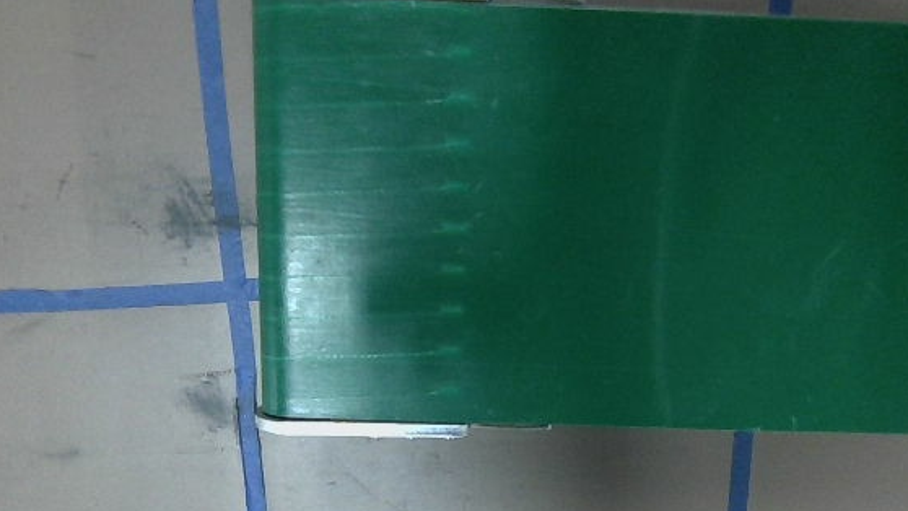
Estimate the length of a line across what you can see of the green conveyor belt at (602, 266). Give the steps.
Actual size ≈ 14.8 cm
Endpoints: (599, 424), (609, 10)
Apparent size = sqrt((609 - 599)^2 + (424 - 10)^2) = 414 px
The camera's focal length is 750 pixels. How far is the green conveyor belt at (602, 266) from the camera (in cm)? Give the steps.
Depth = focal length * actual size / apparent size = 750 * 14.8 / 414 = 26.8 cm
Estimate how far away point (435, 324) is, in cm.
28.2
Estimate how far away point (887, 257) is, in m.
0.283
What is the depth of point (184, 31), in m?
0.317
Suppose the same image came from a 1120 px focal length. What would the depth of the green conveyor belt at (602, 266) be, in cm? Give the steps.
Depth = focal length * actual size / apparent size = 1120 * 14.8 / 414 = 40.0 cm
